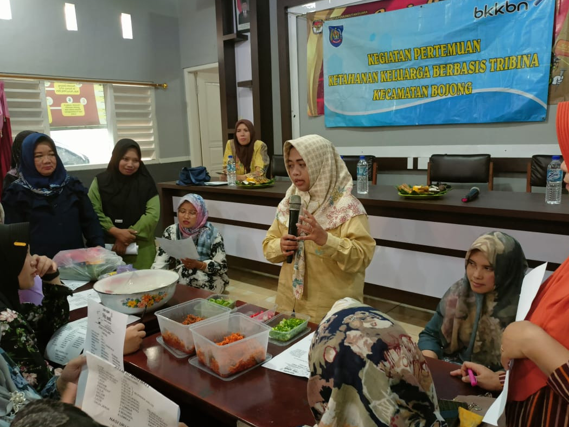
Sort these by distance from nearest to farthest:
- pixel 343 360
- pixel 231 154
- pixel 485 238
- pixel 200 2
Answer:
pixel 343 360
pixel 485 238
pixel 231 154
pixel 200 2

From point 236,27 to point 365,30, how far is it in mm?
1913

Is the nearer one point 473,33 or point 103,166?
point 473,33

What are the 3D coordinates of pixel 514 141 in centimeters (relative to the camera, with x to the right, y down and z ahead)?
(210, -65, 384)

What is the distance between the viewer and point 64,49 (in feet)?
16.3

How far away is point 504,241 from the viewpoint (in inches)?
60.4

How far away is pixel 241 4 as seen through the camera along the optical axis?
17.8 feet

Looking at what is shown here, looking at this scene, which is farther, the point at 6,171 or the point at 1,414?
the point at 6,171

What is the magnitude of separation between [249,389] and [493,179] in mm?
3539

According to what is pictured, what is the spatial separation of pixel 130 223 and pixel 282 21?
338 cm

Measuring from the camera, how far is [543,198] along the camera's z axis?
267cm

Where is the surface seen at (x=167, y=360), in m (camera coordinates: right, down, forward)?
(-0.36, 0.46, 1.29)

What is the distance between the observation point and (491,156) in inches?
153

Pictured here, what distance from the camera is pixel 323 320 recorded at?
754 mm

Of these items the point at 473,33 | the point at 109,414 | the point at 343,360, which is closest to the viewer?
the point at 343,360

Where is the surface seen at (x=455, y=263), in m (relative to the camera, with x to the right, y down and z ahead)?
(1.11, 0.33, 2.72)

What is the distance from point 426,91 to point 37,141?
3.48 m

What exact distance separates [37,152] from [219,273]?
4.09 ft

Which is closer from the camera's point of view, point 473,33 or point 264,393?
point 264,393

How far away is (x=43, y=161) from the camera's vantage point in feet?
7.57

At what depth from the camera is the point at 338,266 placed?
1.94 m

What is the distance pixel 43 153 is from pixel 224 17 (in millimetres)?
3891

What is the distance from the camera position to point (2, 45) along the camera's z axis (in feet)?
14.7
